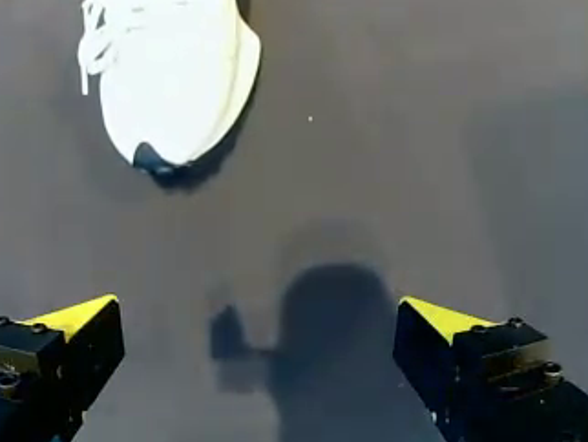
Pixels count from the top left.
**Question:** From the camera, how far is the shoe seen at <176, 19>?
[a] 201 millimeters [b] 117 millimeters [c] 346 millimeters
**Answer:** a

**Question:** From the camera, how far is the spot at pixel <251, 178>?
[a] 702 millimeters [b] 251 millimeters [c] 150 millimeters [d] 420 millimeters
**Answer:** b

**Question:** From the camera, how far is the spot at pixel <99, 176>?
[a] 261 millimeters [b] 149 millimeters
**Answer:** a

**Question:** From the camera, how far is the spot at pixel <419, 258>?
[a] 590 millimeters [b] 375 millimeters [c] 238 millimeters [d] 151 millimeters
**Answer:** c

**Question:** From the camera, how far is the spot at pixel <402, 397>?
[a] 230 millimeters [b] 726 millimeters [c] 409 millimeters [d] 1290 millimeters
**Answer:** a

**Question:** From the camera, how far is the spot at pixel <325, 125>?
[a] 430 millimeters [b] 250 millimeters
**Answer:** b

